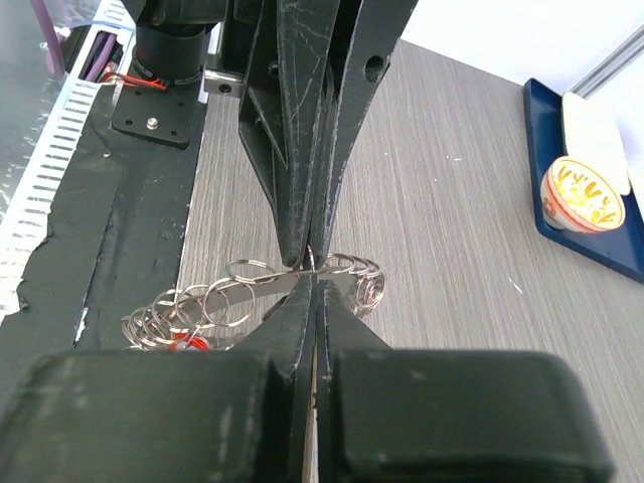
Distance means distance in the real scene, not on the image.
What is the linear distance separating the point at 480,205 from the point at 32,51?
513 millimetres

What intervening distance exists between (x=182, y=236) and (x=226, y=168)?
0.291ft

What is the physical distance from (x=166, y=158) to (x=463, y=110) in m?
0.45

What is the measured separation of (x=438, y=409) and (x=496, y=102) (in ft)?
2.38

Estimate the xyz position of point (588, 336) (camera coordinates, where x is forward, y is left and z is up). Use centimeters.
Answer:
(46.6, -31.6, -11.4)

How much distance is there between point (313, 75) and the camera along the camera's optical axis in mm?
139

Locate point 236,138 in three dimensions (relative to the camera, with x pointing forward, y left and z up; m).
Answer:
(0.409, 0.090, 0.107)

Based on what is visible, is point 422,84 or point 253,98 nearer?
point 253,98

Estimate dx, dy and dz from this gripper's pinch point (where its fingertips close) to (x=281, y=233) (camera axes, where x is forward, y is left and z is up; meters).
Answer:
(0.020, 0.015, 0.021)

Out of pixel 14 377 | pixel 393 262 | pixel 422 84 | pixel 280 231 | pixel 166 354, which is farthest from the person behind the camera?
pixel 422 84

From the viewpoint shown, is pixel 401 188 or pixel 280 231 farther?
pixel 401 188

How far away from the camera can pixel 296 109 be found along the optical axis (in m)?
0.14

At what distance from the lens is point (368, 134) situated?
1.613 ft

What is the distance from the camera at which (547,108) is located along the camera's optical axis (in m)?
0.70

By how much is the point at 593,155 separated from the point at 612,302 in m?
0.26

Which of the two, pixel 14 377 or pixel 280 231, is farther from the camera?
pixel 14 377

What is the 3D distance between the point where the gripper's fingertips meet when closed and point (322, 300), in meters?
0.03

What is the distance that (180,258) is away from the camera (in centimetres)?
32.6

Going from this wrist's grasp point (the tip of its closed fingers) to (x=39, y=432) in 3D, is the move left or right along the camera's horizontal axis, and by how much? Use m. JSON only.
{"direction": "left", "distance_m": 0.019}

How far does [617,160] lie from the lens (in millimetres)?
653

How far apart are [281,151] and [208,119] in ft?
0.91

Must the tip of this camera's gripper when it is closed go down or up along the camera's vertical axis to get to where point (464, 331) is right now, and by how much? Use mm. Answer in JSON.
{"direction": "down", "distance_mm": 74}

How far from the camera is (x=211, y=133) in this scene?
1.310ft

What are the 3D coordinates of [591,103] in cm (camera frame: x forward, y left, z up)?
(79.5, -54.6, 28.1)

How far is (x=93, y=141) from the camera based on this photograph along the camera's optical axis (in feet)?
1.13

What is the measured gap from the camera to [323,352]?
8.0 cm

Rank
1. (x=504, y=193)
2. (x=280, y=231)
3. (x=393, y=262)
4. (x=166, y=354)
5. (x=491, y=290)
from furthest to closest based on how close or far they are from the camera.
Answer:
(x=504, y=193) > (x=491, y=290) > (x=393, y=262) > (x=280, y=231) > (x=166, y=354)
